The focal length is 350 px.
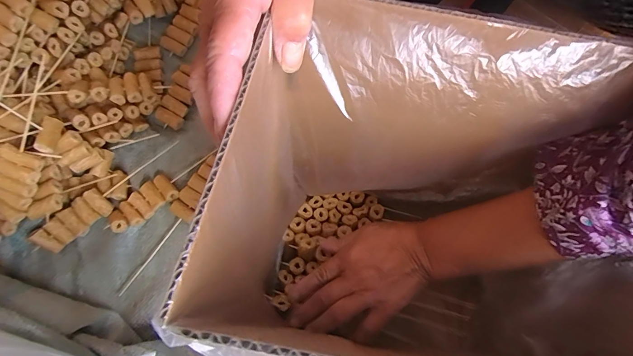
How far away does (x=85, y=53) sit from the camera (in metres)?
0.510

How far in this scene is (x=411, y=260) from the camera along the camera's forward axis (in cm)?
34.9

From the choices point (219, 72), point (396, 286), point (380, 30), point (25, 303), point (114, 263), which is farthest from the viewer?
point (114, 263)

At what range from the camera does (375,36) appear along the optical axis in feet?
0.688

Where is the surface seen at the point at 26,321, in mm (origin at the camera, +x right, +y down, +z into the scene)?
(-286, 142, 344)

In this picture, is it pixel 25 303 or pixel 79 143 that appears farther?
pixel 79 143

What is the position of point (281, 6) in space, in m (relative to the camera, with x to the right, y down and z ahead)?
(-0.019, -0.095, 0.192)

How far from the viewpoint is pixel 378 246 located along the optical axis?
1.186 feet

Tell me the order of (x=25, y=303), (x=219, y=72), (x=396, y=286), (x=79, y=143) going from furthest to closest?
(x=79, y=143)
(x=25, y=303)
(x=396, y=286)
(x=219, y=72)

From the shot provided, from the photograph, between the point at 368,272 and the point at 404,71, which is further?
the point at 368,272

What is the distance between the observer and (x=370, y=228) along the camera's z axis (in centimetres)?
37.7

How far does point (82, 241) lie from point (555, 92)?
21.92 inches

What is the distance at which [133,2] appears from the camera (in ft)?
1.699

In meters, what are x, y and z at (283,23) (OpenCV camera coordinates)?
(-0.018, -0.086, 0.195)

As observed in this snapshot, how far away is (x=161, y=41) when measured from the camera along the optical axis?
0.546 meters

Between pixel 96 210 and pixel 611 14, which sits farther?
pixel 96 210

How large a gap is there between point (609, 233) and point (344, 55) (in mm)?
219

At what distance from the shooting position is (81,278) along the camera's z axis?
0.467 metres

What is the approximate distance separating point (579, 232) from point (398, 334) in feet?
0.698

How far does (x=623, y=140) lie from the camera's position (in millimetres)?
234

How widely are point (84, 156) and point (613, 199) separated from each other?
54.0 centimetres

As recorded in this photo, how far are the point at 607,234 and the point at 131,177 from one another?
0.524 metres

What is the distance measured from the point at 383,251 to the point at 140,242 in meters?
0.336
